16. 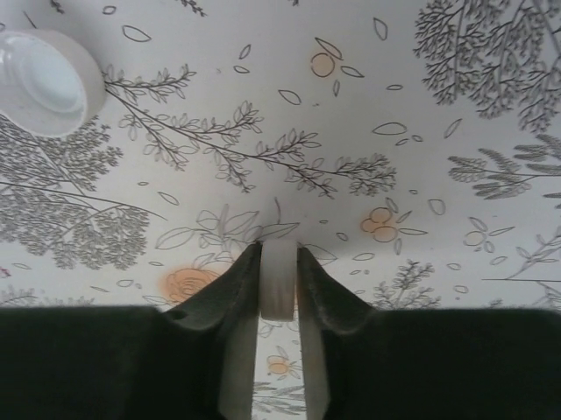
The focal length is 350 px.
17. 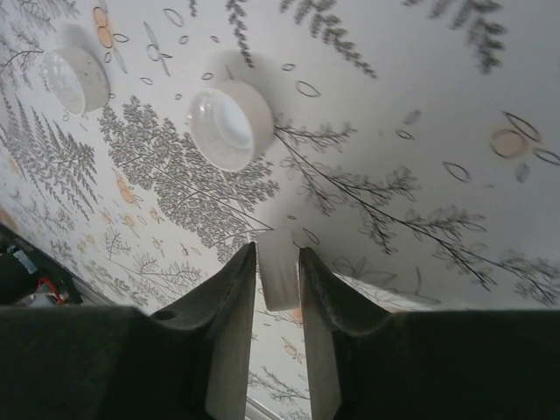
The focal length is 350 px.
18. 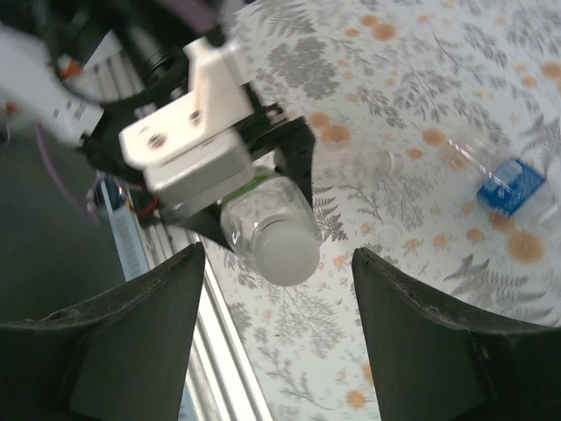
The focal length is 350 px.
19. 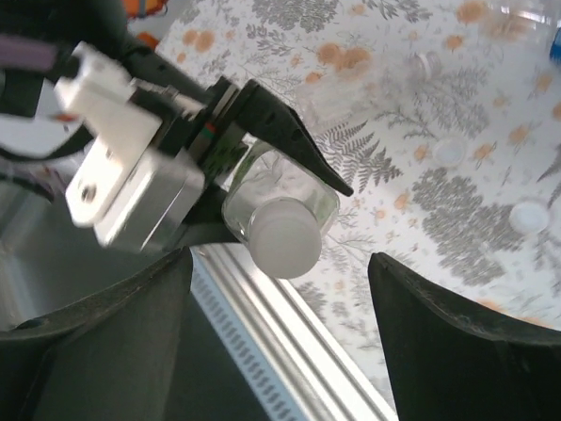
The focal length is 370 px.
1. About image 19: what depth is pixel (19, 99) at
0.216 meters, roughly.
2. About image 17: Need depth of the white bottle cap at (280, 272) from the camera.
I'd estimate 0.140 meters.
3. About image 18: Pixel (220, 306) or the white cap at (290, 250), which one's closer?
The white cap at (290, 250), I think.
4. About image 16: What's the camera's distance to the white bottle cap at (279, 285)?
It's about 0.135 meters away.
